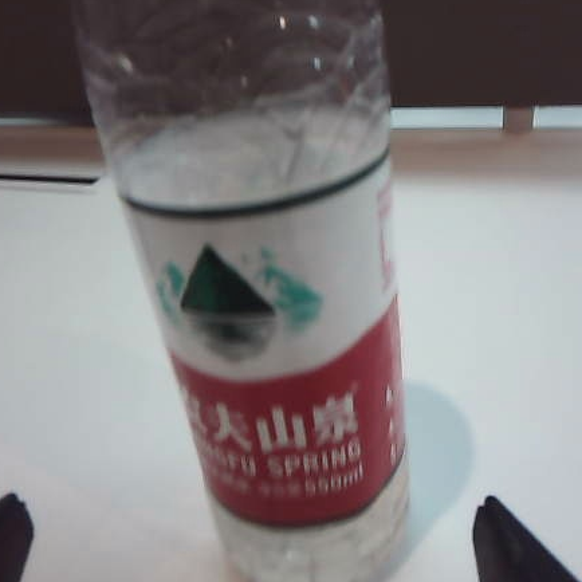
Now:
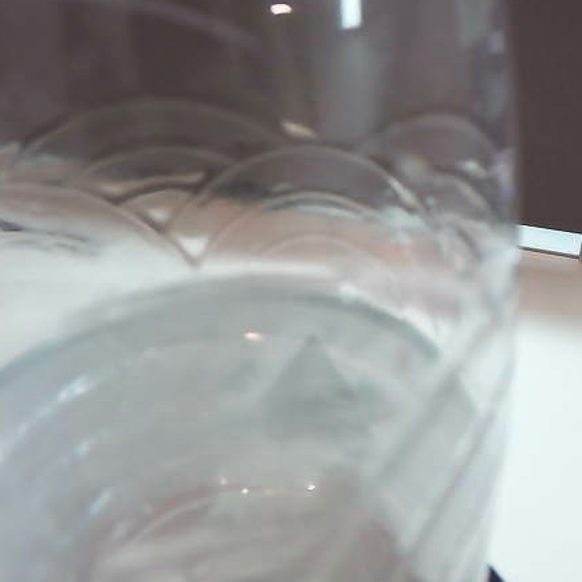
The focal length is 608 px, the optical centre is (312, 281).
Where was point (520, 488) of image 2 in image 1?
[454, 288]
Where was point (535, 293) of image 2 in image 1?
[467, 162]
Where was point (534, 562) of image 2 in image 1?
[463, 325]
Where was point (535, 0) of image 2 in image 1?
out of view
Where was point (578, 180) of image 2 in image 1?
[491, 62]
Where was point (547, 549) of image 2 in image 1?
[473, 317]
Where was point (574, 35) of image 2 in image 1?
out of view
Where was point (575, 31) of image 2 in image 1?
out of view
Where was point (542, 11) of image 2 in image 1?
out of view
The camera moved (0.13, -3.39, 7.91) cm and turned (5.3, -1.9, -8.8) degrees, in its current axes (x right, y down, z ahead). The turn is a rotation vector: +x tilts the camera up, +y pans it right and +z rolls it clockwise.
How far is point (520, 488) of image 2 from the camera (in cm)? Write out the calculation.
In image 1: (454, 288)
Lens distortion: small
With the camera's turn undone = (454, 288) rotated by (-5.3, 1.9, 8.8) degrees = (469, 368)
Parallax in y = 368 - 488 = -120 px
Pixels from centre = 368 - 281 = 87 px
Depth = (focal length * move down - pixels from centre * move ahead) / parallax = (608 * (-3.39) - 87 * 7.91) / (-120) = (-2061.12 - 688.17) / (-120) = -2749.29 / (-120) = 22.9 cm
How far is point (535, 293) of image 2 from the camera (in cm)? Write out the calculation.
In image 1: (467, 162)
Lens distortion: small
With the camera's turn undone = (467, 162) rotated by (-5.3, 1.9, 8.8) degrees = (499, 245)
Parallax in y = 245 - 293 = -48 px
Pixels from centre = 245 - 281 = -36 px
Depth = (focal length * move down - pixels from centre * move ahead) / parallax = (608 * (-3.39) - (-36) * 7.91) / (-48) = (-2061.12 - (-284.76)) / (-48) = -1776.36 / (-48) = 37.0 cm
